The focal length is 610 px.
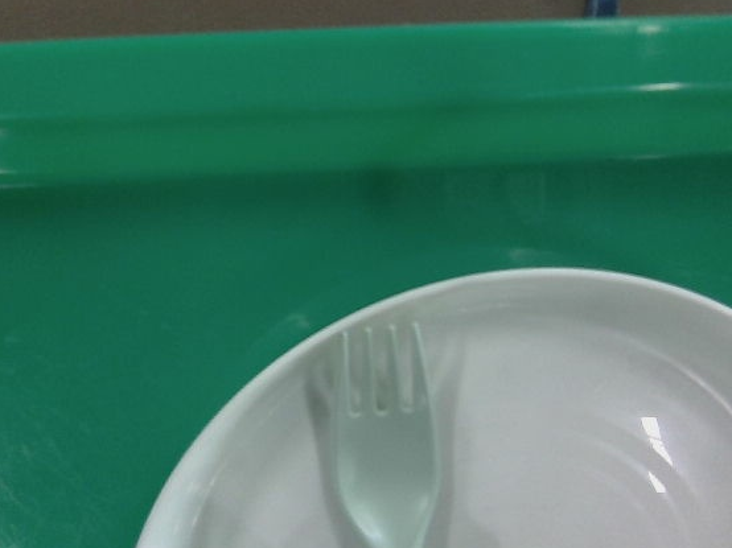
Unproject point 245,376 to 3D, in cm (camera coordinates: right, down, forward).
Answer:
(-3.0, 2.6, 15.2)

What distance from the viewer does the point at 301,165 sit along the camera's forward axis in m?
0.143

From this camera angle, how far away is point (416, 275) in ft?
0.496

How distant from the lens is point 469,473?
6.01 inches

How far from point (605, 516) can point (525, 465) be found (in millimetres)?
26

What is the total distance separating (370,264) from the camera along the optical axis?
150mm

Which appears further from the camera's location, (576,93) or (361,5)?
(361,5)

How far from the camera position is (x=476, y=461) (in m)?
0.152

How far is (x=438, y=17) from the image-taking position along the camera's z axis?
0.145 meters

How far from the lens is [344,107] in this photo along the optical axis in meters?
0.111

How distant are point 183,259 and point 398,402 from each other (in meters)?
0.062

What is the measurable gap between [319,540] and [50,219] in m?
0.101

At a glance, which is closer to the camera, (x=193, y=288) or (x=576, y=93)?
(x=576, y=93)

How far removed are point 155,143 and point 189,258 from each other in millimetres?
30

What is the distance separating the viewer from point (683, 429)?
0.510ft

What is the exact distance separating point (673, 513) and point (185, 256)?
13.9 centimetres

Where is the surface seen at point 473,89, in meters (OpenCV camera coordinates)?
(0.019, -0.034, 0.112)

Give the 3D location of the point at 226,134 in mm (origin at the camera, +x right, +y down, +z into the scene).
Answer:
(-29, -29, 127)

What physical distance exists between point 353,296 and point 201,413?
0.158 ft

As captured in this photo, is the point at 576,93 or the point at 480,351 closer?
the point at 576,93

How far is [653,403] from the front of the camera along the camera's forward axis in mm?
154
